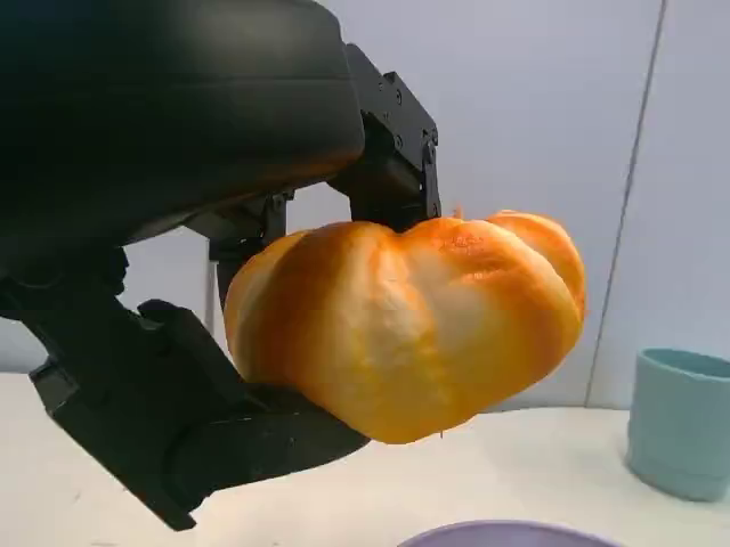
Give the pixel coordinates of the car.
I don't see any car in this image.

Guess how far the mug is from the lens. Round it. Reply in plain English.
The scene depth at the mug is 13 inches.

